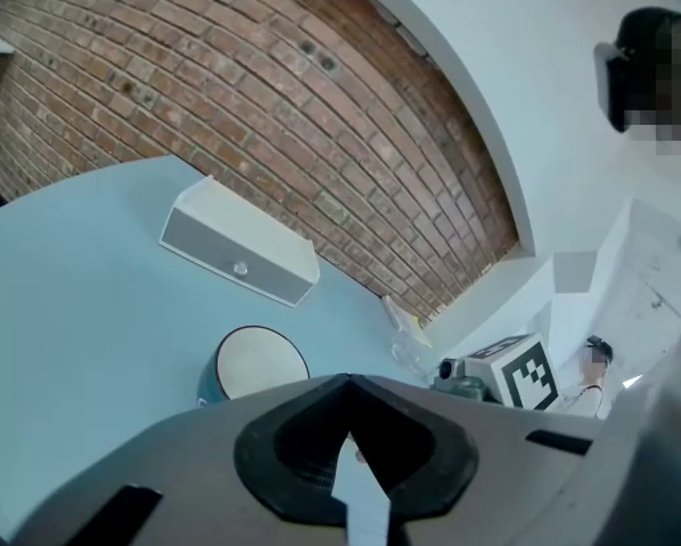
**How far does the camera sit from the spot at (453, 168)? A rough figure will do. Spell it out.**
fifty-seven centimetres

**From this vantage point, how far off is the spot at (422, 255)? A rough figure will do. Spell it out.**
seventy-four centimetres

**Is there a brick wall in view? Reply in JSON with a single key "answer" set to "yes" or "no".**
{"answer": "yes"}

**If you measured from the camera, how much farther would the spot at (522, 296) be than the spot at (177, 324)? A rough figure will do. Spell it out.**
fifty-five centimetres

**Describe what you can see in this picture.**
From above a dark gripper, you see a pale blue table holding a mug, a long white box with a small knob and a cube with a black-and-white marker, with a brick wall behind.

**What depth does the camera see the long white box at (239, 253) at? A rough figure will do. Spell it out.**
twenty-seven centimetres

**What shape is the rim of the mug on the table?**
Round, like a circle

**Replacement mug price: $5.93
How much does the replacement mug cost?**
The replacement mug costs $5.93.

